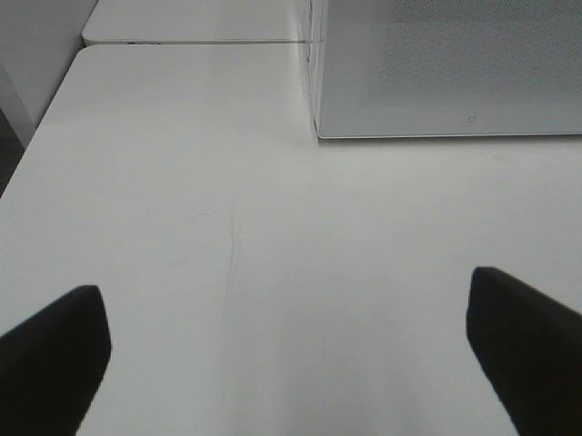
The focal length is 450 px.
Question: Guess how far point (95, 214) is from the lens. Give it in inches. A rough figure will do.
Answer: The depth is 18 inches.

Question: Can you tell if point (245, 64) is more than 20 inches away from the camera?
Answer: yes

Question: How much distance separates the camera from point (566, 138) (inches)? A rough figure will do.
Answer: Approximately 22 inches.

